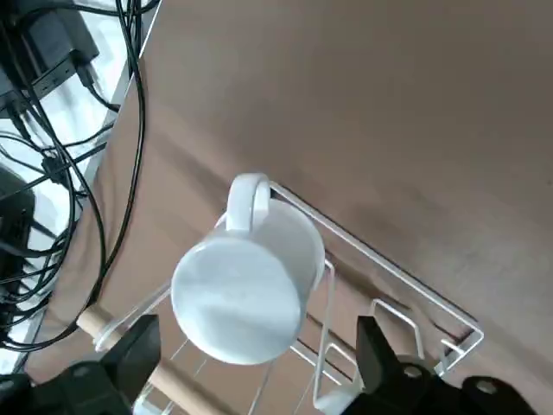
**Question:** How far does the white mug @ (246, 290) sit from point (492, 117) in centimeters? Digits only.
**Answer:** 22.3

**Question:** What is the Euclidean distance between point (457, 271) and point (401, 118) in centimeters? Digits only.
**Answer:** 13.7

**Question:** Could you estimate how far point (12, 303) is from the camera in centimeters? Digits only.
**Answer:** 43.7

**Question:** How far from the camera would you say the white mug @ (246, 290) is in centimeters? Digits only.
**Answer:** 15.3

**Question:** Could you estimate how far point (540, 180) is from the camera in centimeters? Digits only.
**Answer:** 24.7

